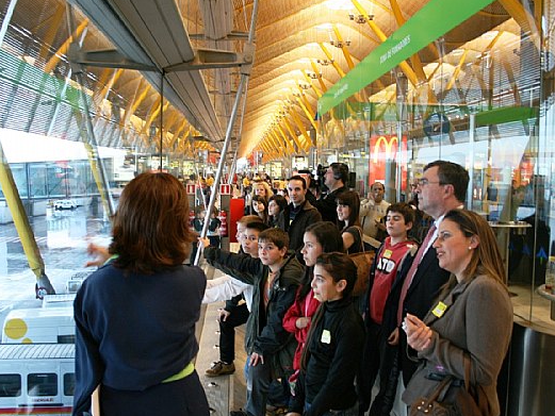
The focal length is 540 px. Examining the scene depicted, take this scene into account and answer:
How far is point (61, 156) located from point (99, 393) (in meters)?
1.12

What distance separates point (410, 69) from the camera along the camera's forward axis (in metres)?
7.70

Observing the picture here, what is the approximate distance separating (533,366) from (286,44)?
802 inches

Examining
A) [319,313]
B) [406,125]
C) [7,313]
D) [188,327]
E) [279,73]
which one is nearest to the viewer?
[188,327]

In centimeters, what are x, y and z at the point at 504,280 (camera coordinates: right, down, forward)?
(97, 31, 235)

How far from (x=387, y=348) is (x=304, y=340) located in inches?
21.0

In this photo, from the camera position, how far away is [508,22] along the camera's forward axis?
505 centimetres

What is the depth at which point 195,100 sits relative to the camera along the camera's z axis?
212 inches

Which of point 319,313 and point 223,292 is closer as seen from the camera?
point 319,313

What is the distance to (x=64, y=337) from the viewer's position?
2328 mm

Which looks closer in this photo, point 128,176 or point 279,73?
point 128,176

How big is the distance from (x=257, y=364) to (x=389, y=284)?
992 millimetres

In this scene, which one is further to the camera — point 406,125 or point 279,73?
point 279,73

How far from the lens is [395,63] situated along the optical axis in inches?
323

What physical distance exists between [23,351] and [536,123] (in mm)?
3975

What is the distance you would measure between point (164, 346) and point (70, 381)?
3.08 feet

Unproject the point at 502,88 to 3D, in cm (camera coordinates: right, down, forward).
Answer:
(217, -116, 528)

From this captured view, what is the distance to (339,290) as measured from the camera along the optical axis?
9.00 feet

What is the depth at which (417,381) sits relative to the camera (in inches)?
91.5

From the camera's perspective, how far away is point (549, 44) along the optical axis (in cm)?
327

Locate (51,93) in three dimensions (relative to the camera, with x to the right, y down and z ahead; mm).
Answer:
(-932, -475, 2183)

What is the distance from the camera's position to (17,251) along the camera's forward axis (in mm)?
2015

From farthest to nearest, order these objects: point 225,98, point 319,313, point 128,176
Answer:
1. point 225,98
2. point 128,176
3. point 319,313
